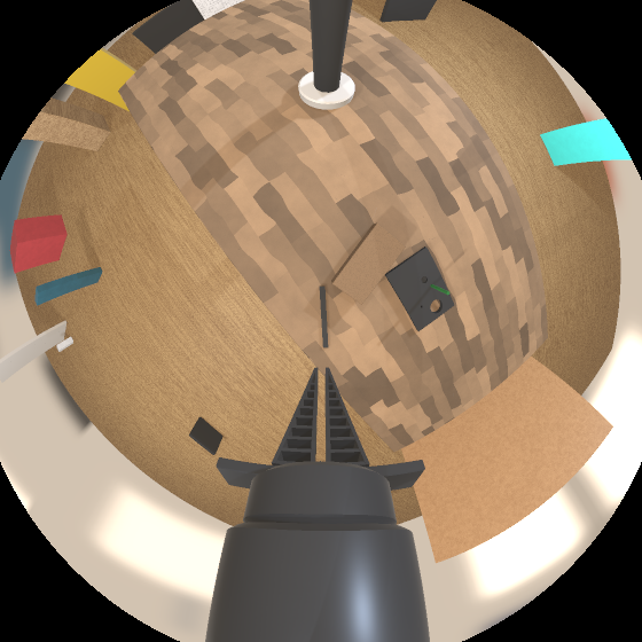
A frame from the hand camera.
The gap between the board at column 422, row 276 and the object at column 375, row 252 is 0.3 in.
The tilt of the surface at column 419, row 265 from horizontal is 0 deg.
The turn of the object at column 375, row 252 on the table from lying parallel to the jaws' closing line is 55 deg.
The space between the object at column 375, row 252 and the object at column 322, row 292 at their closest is 0.5 in.
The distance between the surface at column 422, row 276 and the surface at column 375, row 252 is 3.7 in.
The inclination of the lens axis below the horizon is 70 deg.
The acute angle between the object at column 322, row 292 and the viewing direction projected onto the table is 3 deg.
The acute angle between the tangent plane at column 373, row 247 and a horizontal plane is 0 deg.
